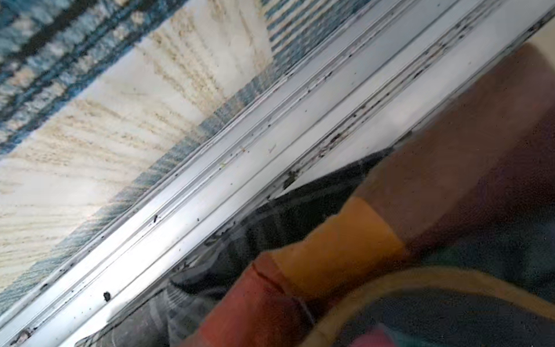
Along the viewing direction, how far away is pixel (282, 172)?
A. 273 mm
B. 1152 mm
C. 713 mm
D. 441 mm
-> A.
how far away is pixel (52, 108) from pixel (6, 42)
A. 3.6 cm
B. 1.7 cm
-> A.
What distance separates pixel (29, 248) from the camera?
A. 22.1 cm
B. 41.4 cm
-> A.
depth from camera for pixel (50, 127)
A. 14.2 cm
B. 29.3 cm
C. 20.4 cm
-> A.
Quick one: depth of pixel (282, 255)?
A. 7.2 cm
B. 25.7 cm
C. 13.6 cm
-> C.
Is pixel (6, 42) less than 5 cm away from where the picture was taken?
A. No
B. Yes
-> A.
